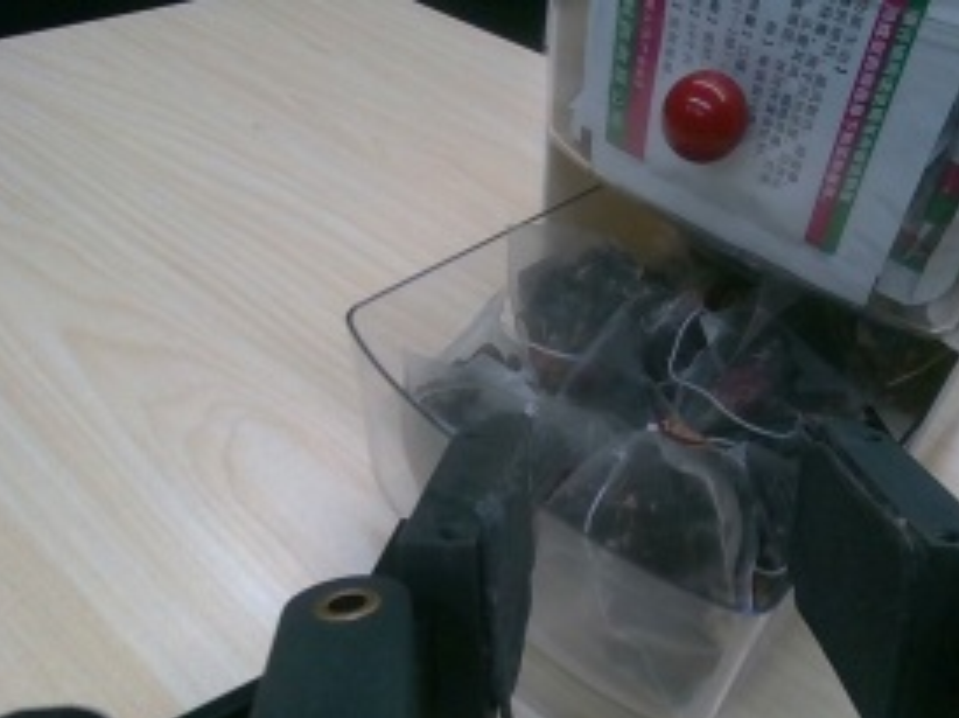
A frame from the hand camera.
> At what distance from the camera does the red knob appear (centimetres)?
14.7
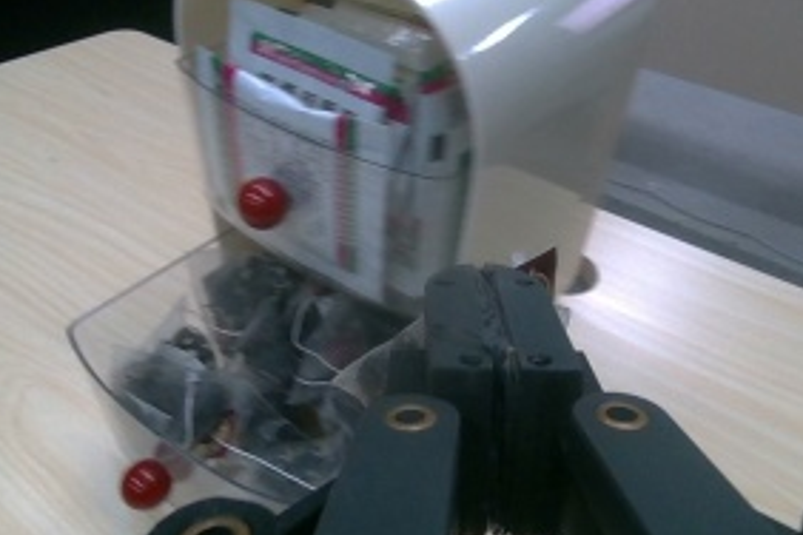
> At what distance from the camera does the red knob at (x=263, y=200) appear (centimetres)?
20.1
